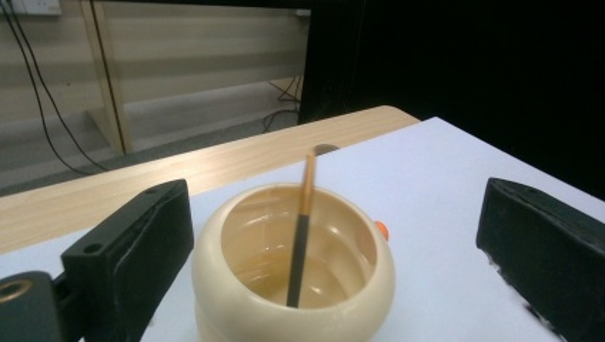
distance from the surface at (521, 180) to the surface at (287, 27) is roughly 1.482 meters
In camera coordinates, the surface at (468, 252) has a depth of 0.300 meters.
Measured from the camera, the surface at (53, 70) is 1.047 meters away.
